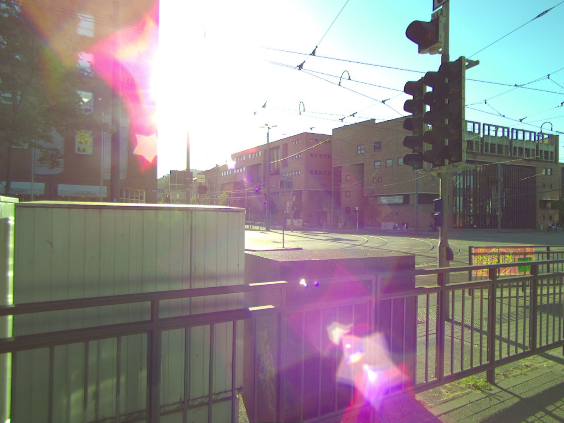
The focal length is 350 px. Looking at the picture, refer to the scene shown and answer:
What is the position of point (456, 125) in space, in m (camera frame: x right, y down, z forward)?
(2.28, -1.08, 4.62)

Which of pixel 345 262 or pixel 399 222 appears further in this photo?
pixel 399 222

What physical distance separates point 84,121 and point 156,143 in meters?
13.9

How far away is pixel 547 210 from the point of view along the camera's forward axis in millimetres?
77847

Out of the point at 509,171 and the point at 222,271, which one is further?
the point at 509,171

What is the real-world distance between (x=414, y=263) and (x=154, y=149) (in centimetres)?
2214

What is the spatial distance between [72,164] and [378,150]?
56.5 m

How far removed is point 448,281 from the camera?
8883 millimetres

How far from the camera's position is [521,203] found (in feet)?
230

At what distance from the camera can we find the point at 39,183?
2322 cm

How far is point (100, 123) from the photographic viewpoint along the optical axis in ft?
43.3

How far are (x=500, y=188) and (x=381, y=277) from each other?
6970 cm

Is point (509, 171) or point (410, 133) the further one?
point (509, 171)

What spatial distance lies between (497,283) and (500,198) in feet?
199

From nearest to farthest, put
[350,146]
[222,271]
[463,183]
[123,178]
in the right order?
[222,271] → [123,178] → [463,183] → [350,146]

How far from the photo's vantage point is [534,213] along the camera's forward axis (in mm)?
75664

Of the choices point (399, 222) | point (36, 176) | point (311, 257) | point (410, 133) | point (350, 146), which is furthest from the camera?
point (350, 146)

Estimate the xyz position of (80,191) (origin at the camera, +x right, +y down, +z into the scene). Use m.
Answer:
(-14.37, -1.37, 24.37)

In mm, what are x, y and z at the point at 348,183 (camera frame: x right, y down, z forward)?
(13996, -5765, 74477)

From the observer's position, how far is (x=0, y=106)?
11.3 m

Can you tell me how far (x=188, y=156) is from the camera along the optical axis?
106 ft

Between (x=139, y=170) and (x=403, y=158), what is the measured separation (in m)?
25.1

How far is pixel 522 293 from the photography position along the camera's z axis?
7109mm
